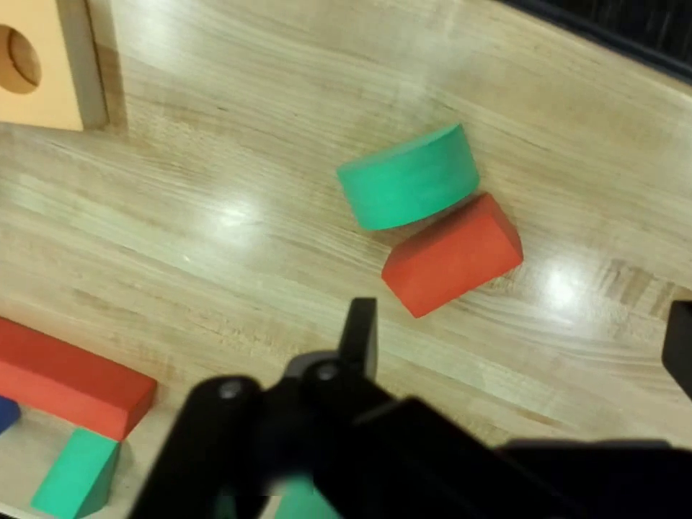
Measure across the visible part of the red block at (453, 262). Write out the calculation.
Physical size ≈ 4.8 cm
Edges: (432, 223), (469, 290)
Size in the image = sqrt((469 - 432)^2 + (290 - 223)^2) = 77 px
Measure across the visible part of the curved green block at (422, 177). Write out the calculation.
Physical size ≈ 7.7 cm
Edges: (349, 203), (473, 159)
Size in the image = sqrt((473 - 349)^2 + (203 - 159)^2) = 132 px
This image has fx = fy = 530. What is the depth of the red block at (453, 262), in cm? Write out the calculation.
Depth = focal length * physical size / size in the image = 530 * 4.8 / 77 = 33.0 cm
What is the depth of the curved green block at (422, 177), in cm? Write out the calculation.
Depth = focal length * physical size / size in the image = 530 * 7.7 / 132 = 30.9 cm
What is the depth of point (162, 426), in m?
0.443
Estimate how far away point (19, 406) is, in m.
0.456
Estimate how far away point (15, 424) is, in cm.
46.5
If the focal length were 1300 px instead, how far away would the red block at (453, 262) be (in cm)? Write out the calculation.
Depth = focal length * physical size / size in the image = 1300 * 4.8 / 77 = 81.0 cm
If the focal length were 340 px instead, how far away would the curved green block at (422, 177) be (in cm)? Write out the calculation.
Depth = focal length * physical size / size in the image = 340 * 7.7 / 132 = 19.8 cm
